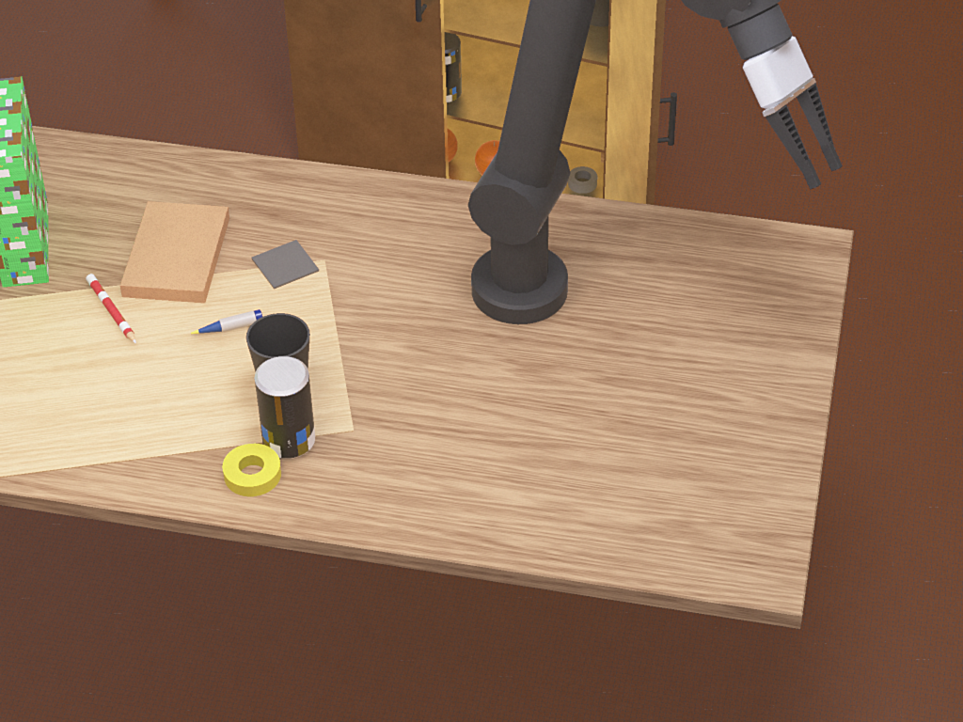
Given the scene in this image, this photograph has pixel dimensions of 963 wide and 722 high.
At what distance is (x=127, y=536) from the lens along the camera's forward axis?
3.62m

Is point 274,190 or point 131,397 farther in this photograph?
point 274,190

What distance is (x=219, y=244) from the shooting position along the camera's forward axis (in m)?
3.00

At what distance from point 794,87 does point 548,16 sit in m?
0.30

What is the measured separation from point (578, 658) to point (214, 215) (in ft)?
3.07

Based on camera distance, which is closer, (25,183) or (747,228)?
(25,183)

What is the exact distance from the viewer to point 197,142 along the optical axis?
4312 mm

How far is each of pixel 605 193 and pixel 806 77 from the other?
1446 millimetres

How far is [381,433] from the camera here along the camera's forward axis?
2774 millimetres

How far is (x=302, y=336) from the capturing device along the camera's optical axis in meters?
2.77

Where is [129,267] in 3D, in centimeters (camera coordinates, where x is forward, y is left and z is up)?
(295.5, 47.1, 12.5)

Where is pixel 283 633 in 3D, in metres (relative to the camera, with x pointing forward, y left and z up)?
(3.480, 0.312, -0.428)

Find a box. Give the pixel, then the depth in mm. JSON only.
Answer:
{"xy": [175, 252], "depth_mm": 2974}

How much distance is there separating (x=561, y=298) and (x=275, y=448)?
446 mm

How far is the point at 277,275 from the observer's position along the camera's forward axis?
2968 millimetres

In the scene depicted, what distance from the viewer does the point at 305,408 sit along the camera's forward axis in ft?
8.84

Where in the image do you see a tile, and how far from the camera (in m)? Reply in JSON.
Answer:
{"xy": [285, 264], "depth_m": 2.983}

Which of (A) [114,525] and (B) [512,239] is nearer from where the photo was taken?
(B) [512,239]

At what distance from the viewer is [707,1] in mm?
2543
